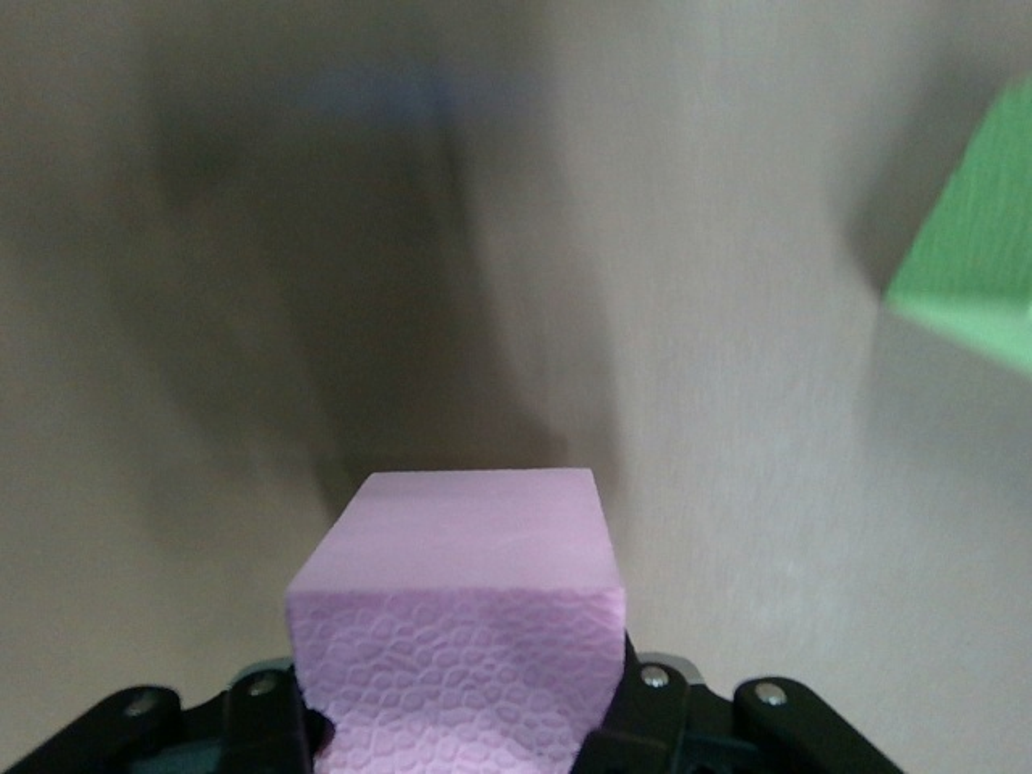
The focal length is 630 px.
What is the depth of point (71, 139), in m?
0.189
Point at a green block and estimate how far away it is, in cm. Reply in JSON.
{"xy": [961, 282], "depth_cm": 14.2}
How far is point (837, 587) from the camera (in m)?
0.185
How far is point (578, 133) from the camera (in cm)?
17.5
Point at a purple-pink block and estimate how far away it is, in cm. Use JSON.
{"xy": [457, 608], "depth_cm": 10.3}
